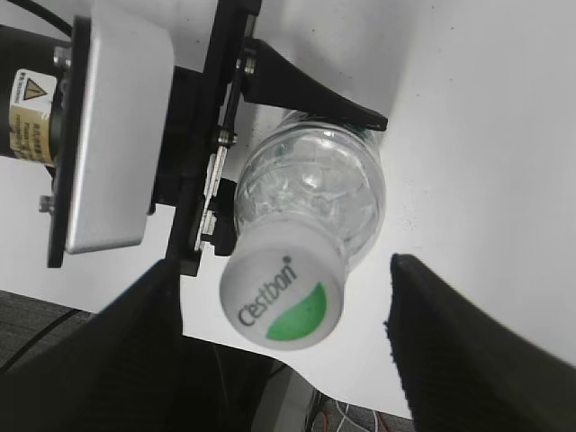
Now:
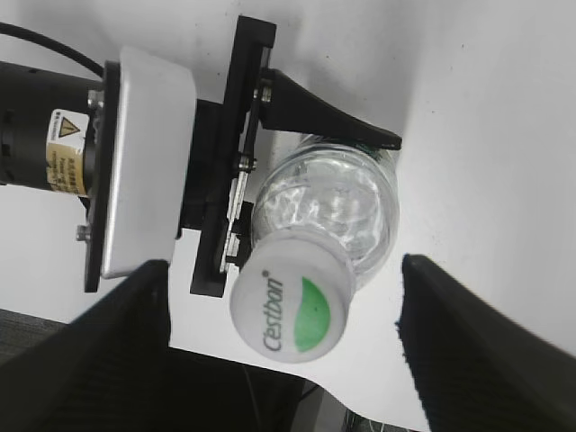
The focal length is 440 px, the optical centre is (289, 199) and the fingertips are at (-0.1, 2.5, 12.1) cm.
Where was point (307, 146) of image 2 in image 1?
[292, 123]
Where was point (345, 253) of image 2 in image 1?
[337, 237]
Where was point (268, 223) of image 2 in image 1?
[256, 204]
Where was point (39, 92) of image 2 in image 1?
[3, 49]
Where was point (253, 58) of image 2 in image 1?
[236, 26]
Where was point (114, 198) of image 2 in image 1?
[81, 167]
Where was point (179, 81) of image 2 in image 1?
[156, 41]
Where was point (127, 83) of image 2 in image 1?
[98, 40]
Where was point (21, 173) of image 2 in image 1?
out of view
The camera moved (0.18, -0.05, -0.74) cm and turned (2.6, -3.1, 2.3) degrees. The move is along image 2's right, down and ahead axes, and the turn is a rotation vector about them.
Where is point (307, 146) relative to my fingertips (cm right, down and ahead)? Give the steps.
Match in image 1: (292, 123)
Lens distortion: small
Corrected for the turn = (292, 123) rotated by (-2.6, 3.1, -2.3) degrees = (313, 143)
Shift in x = 313 - 307 = 6 px, too small to triangulate
Depth by eye ≈ 19.9 cm
Right of the camera = (x - centre x) * depth / focal length = (307 - 289) * 19.9 / 440 = 0.8 cm
Down from the camera = (y - centre y) * depth / focal length = (146 - 199) * 19.9 / 440 = -2.4 cm
Offset = (right, down, depth) - fingertips = (0.8, -2.4, 19.9) - (-0.1, 2.5, 12.1) = (0.9, -4.9, 7.8) cm
If I closed now, would that point be between the fingertips? no
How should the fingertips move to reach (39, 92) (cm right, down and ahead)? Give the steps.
Match in image 1: (3, 49)
Lens distortion: small
Corrected for the turn = (3, 49) rotated by (-2.6, 3.1, -2.3) degrees = (34, 86)
Shift in y = 86 - 92 = -6 px, too small to triangulate
Depth by eye ≈ 18.8 cm
Right of the camera = (x - centre x) * depth / focal length = (39 - 289) * 18.8 / 440 = -10.7 cm
Down from the camera = (y - centre y) * depth / focal length = (92 - 199) * 18.8 / 440 = -4.6 cm
Offset = (right, down, depth) - fingertips = (-10.7, -4.6, 18.8) - (-0.1, 2.5, 12.1) = (-10.6, -7.1, 6.7) cm
If I closed now, would that point be between the fingertips? no
